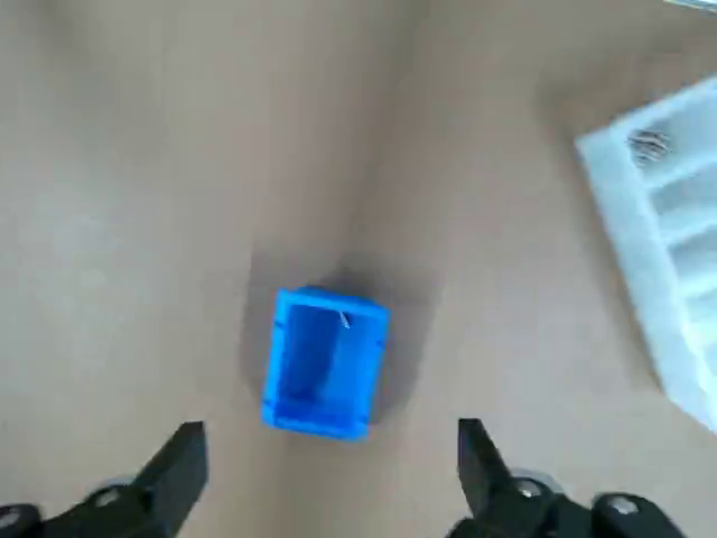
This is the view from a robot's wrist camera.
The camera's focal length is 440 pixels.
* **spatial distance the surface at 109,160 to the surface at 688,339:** 65.0 centimetres.
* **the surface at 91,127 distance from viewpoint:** 49.1 centimetres.
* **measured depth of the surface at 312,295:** 45.6 centimetres.
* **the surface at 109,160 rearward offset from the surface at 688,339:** 6.9 centimetres.
